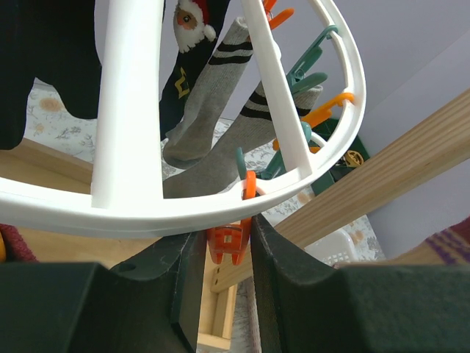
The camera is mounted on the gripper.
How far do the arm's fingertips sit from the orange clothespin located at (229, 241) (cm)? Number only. 1.7
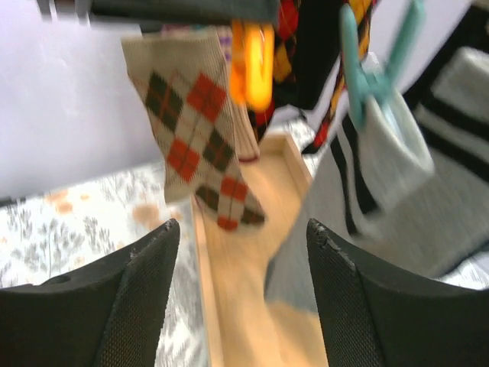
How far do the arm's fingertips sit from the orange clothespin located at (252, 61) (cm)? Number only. 7.8
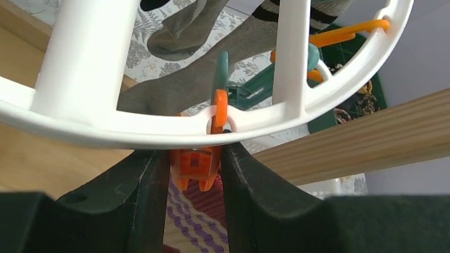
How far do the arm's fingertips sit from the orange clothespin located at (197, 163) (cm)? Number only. 1.8
